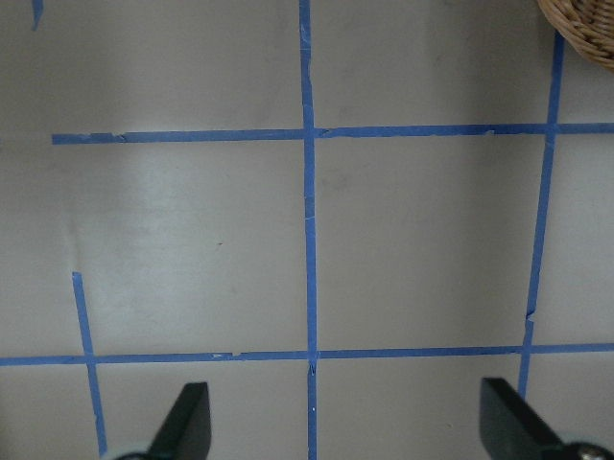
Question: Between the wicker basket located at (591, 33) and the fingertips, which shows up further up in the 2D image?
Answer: the wicker basket located at (591, 33)

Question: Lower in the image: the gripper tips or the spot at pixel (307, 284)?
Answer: the gripper tips

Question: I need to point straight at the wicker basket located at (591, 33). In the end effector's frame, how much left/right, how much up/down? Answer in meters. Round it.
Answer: 0.21 to the right; 0.19 up

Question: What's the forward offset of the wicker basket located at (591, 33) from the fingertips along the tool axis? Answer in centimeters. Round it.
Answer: 20

